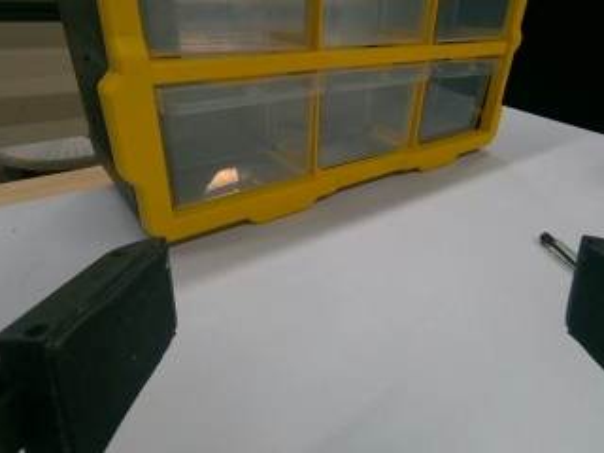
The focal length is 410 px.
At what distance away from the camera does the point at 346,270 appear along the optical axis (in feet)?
0.896

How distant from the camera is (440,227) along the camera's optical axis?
0.324 meters

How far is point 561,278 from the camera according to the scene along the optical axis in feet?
0.891

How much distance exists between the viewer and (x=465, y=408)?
0.188 metres

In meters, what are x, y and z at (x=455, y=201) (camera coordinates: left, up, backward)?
(-0.139, 0.023, -0.362)

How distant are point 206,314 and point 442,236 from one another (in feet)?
0.604

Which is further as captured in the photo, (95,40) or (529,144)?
(529,144)

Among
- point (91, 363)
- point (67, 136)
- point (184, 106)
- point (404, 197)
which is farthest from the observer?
point (67, 136)

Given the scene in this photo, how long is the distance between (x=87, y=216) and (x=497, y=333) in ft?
0.982

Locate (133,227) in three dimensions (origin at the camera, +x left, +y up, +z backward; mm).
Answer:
(125, -1, -310)

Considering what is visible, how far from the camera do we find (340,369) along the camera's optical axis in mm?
206

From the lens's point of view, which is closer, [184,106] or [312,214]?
[184,106]

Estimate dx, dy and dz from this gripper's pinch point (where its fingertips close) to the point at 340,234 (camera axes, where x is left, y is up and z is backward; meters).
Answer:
(-0.014, 0.001, -0.197)

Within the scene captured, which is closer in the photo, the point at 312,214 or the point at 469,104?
the point at 312,214

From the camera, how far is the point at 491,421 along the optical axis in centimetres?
18.2

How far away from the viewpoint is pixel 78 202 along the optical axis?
33.8cm

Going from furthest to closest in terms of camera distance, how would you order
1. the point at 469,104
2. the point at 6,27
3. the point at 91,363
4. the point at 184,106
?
the point at 6,27 > the point at 469,104 > the point at 184,106 > the point at 91,363

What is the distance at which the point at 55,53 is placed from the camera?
118.3cm

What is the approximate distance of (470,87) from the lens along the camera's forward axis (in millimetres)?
422

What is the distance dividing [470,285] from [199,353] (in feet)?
0.568

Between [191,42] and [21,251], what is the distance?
17.9 cm

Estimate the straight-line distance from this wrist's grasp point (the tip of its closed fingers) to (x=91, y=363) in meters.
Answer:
0.070

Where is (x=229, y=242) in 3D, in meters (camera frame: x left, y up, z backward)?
(0.051, -0.011, -0.296)

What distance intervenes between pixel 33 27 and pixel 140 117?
1.191m

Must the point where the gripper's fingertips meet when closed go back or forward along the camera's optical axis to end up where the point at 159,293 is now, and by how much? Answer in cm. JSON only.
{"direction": "back", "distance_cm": 2.8}

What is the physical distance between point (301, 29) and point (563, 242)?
0.838 feet

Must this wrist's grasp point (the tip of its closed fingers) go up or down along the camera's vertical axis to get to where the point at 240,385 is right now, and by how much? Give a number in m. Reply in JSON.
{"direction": "down", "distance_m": 0.068}
